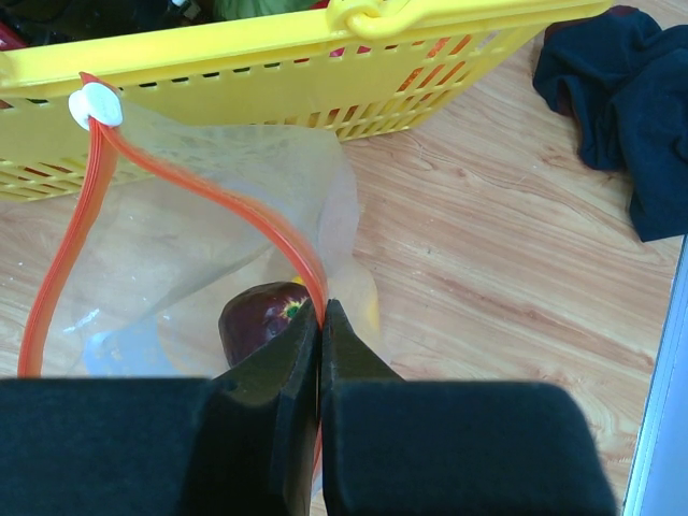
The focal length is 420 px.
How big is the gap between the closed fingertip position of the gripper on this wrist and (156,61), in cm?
11.8

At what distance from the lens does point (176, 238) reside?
0.382 m

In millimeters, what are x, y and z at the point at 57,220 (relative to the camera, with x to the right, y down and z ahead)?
(-253, -31, 369)

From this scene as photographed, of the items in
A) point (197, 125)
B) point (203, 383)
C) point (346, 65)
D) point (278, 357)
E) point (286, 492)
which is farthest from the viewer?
point (197, 125)

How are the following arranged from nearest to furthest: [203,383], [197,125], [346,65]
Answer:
[203,383] → [346,65] → [197,125]

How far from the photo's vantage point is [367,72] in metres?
0.247

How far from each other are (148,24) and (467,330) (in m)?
0.360

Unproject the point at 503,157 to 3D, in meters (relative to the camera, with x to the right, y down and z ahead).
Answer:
(0.171, -0.103, 0.437)

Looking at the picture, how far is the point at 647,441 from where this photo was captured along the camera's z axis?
1.405 ft

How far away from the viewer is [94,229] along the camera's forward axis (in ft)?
1.224

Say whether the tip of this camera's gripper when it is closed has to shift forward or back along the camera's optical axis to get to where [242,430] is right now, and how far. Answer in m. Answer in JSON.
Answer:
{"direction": "back", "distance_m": 0.104}

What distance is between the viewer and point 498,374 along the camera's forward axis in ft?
1.349

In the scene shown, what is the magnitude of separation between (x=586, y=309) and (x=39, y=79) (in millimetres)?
477

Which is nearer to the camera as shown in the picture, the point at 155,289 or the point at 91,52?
the point at 91,52

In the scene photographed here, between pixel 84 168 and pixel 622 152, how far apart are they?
0.478 metres

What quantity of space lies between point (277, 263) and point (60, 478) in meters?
0.361

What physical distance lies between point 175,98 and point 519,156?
1.169ft

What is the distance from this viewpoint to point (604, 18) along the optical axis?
0.418 meters

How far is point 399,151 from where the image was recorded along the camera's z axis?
0.421m

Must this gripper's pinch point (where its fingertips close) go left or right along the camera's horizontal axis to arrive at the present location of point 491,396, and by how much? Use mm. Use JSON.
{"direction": "right", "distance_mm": 18}

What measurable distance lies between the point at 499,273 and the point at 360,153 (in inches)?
7.29

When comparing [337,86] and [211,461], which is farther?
[337,86]

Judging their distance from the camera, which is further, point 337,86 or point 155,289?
point 155,289

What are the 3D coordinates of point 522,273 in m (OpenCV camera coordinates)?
(0.186, 0.019, 0.426)

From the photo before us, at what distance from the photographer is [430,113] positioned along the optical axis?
0.373m

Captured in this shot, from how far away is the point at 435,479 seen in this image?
0.029 meters

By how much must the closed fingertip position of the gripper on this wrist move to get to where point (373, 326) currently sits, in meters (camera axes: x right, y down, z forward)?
(0.037, 0.046, 0.238)
